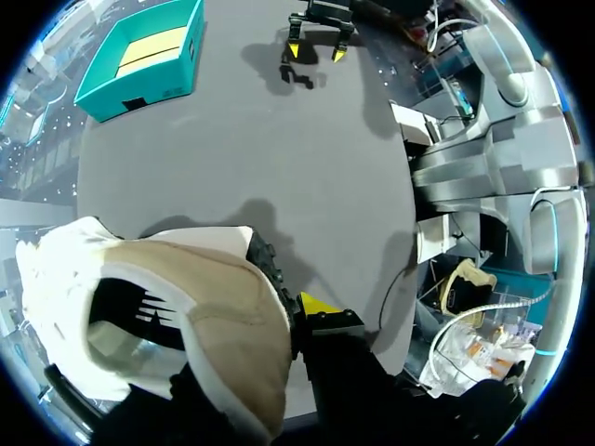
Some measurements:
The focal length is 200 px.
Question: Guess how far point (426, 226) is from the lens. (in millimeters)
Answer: 828 mm

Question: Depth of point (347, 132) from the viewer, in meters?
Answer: 0.47 m

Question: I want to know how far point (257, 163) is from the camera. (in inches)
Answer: 16 in

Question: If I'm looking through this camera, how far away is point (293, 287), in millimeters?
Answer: 432 mm

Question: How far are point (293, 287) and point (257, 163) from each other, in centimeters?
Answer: 29 cm

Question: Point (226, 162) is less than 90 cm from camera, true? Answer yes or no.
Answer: yes

